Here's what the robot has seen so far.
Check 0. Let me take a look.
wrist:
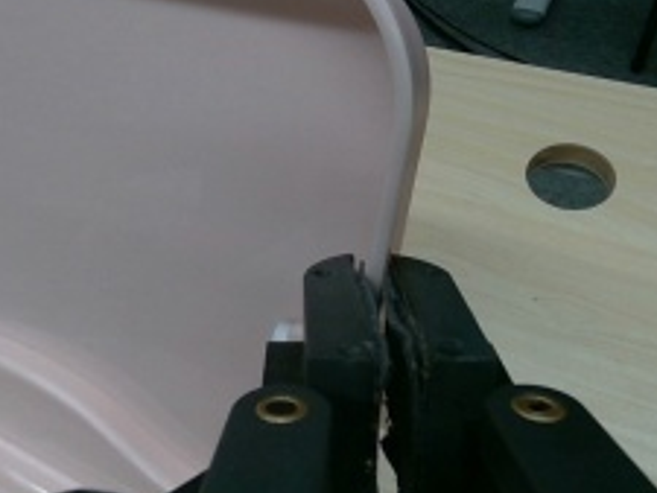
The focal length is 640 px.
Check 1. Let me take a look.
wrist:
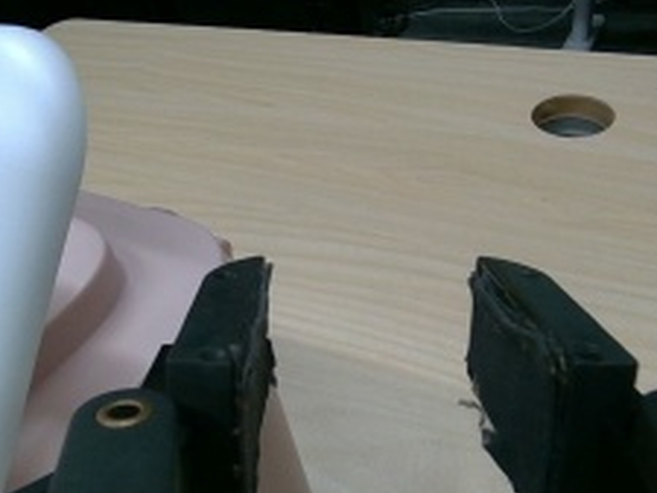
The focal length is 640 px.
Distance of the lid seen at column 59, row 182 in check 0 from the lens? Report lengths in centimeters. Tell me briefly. 19.1 centimeters from the camera.
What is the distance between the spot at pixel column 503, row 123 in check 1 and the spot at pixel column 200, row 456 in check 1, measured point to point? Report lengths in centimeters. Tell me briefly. Just about 37.6 centimeters.
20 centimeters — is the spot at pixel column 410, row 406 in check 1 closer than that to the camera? No
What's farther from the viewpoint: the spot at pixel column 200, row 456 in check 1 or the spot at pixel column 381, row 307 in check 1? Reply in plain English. The spot at pixel column 381, row 307 in check 1, I'd say.
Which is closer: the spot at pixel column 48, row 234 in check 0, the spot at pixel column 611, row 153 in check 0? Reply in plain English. The spot at pixel column 48, row 234 in check 0, by the look of it.
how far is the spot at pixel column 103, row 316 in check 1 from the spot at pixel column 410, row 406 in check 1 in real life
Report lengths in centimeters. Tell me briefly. About 17.2 centimeters apart.
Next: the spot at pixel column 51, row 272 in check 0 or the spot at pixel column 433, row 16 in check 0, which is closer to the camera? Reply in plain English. Going with the spot at pixel column 51, row 272 in check 0.
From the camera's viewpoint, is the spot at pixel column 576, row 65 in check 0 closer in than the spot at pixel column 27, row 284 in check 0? No
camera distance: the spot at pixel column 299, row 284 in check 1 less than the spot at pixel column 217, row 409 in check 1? No
